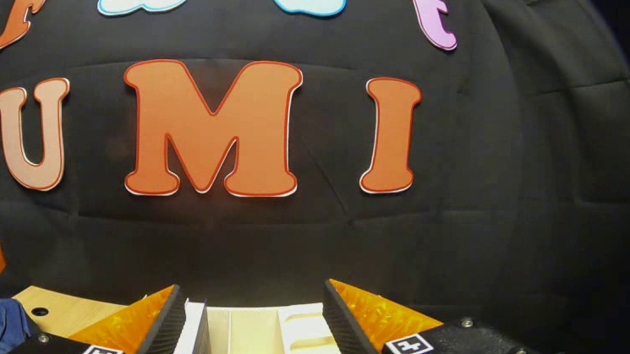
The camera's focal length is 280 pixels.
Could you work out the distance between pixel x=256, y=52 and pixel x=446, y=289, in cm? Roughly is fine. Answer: 100 centimetres
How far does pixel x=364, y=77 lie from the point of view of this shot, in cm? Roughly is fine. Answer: 59 centimetres
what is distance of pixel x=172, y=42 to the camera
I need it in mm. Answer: 455 millimetres
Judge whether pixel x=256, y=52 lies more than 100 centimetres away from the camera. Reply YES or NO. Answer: NO
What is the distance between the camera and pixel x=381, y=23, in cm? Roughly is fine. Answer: 60 centimetres
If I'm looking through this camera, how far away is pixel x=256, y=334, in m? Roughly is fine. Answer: 0.40 metres
